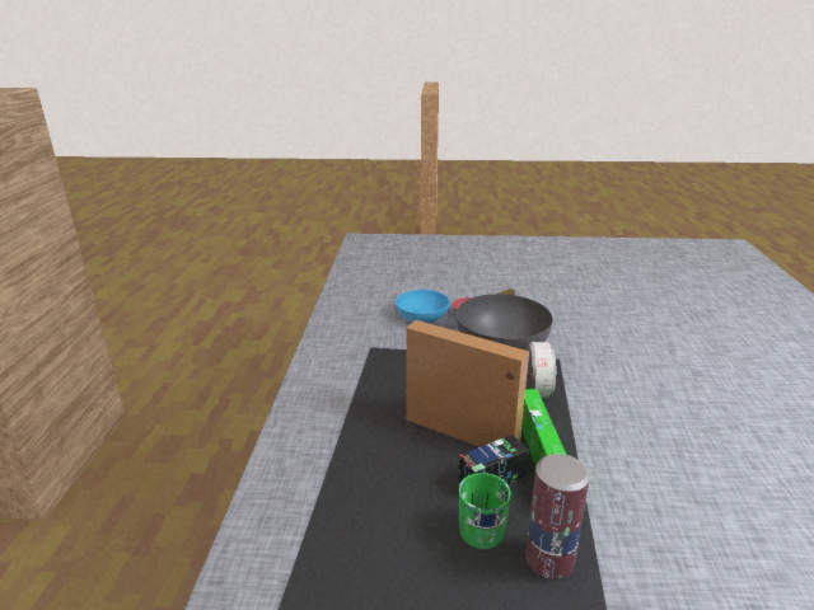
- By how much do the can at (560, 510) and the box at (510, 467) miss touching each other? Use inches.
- About 3.6 inches
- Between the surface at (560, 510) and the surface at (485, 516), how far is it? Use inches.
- About 3.7 inches
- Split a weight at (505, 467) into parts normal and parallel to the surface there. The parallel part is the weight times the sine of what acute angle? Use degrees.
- About 89°
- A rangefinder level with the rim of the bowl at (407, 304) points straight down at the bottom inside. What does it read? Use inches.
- About 1.3 inches
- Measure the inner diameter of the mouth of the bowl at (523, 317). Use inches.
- About 6.5 inches
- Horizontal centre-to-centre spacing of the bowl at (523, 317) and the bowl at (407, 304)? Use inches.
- About 7.5 inches
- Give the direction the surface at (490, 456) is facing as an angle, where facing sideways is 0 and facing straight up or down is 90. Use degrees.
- About 88°
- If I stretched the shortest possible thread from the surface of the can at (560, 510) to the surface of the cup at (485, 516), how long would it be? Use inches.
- About 1.1 inches
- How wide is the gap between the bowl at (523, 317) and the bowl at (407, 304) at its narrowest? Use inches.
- About 2.3 inches
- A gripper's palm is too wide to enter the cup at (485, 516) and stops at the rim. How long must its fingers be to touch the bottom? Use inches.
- About 2.3 inches
